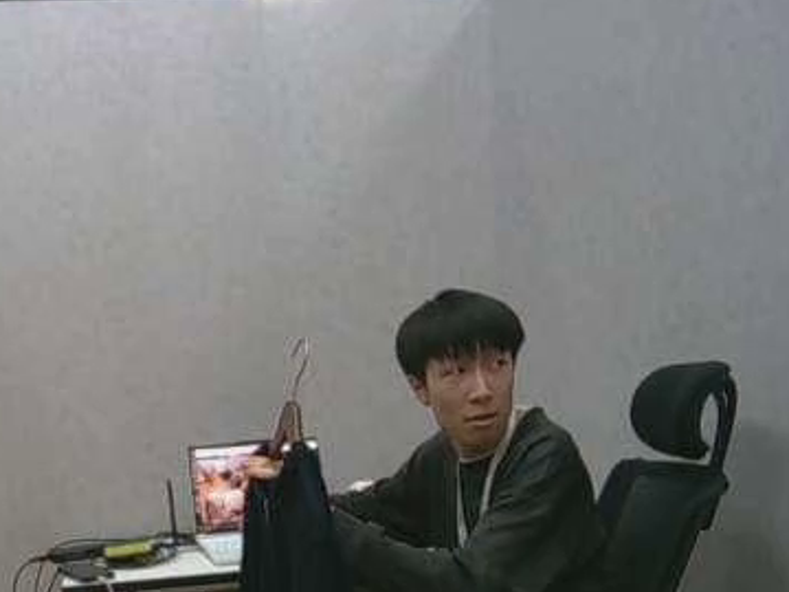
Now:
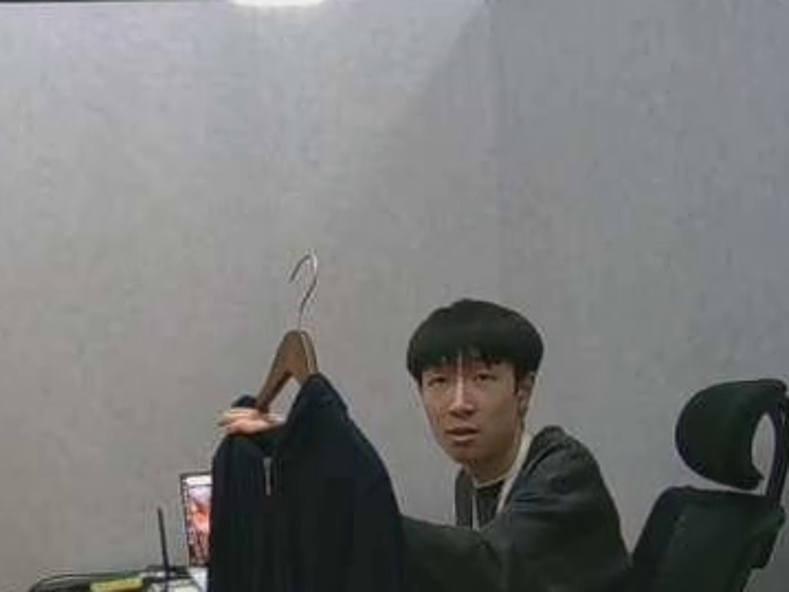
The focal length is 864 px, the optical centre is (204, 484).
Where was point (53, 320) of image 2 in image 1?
[70, 301]
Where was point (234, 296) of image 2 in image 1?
[240, 279]
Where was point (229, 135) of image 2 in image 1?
[237, 126]
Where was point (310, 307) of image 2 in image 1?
[312, 289]
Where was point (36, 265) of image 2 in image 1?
[54, 249]
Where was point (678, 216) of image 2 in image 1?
[651, 208]
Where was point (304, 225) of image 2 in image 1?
[307, 212]
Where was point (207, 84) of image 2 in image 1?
[216, 78]
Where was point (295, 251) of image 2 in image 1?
[298, 237]
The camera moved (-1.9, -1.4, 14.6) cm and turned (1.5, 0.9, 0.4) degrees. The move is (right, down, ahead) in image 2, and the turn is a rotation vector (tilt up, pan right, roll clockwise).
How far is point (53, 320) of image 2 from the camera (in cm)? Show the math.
In image 1: (70, 301)
Lens distortion: small
Corrected for the turn = (70, 301) rotated by (-1.5, -0.9, -0.4) degrees = (56, 325)
Disparity in y = 325 - 320 = 5 px, too small to triangulate
Estimated depth ~ 215.9 cm
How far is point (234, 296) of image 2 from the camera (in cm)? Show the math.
In image 1: (240, 279)
Lens distortion: small
Corrected for the turn = (240, 279) rotated by (-1.5, -0.9, -0.4) degrees = (225, 303)
Disparity in x = 225 - 234 = -9 px, too small to triangulate
Estimated depth ~ 221.1 cm
